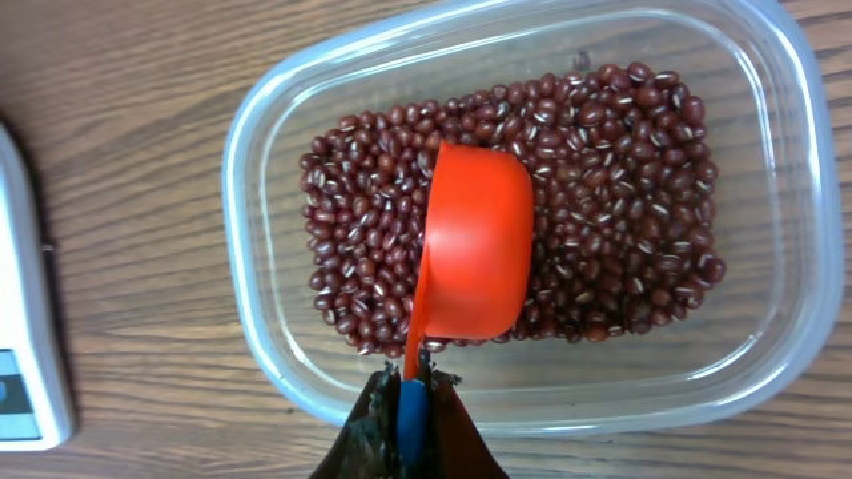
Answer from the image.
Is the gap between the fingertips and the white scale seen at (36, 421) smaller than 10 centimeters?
no
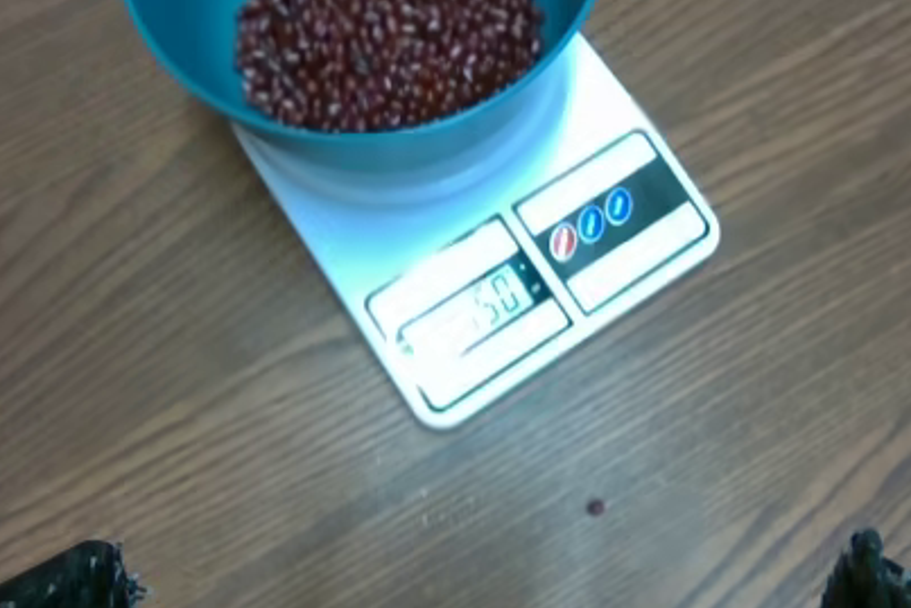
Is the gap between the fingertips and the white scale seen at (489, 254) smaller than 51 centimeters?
yes
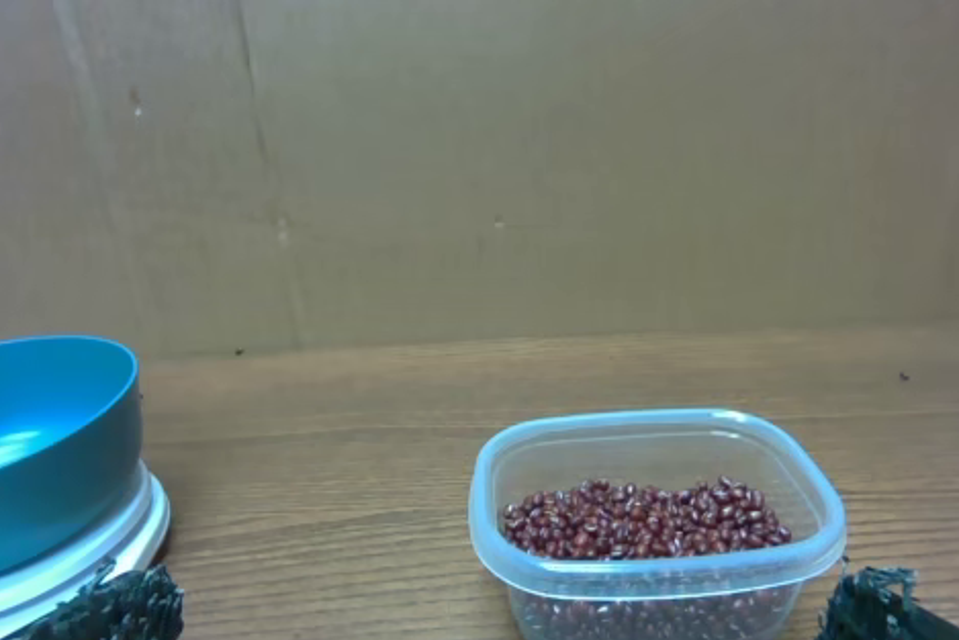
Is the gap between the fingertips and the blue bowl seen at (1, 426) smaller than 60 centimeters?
yes
